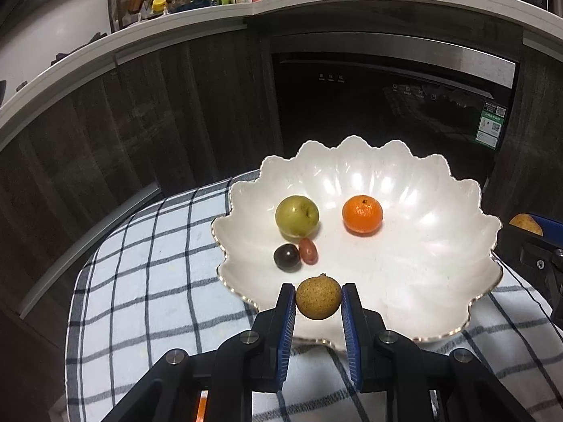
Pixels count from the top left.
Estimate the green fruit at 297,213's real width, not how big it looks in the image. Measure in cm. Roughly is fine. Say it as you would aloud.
Five centimetres
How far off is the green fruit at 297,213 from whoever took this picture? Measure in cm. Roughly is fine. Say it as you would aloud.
Twenty-six centimetres
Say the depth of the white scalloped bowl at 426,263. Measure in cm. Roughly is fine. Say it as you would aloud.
Twenty-five centimetres
